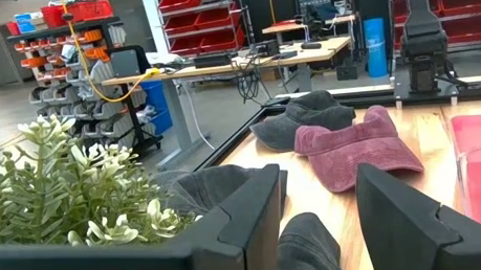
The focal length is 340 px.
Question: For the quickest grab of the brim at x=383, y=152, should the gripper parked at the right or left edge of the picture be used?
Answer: Right.

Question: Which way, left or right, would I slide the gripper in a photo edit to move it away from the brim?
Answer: Left.

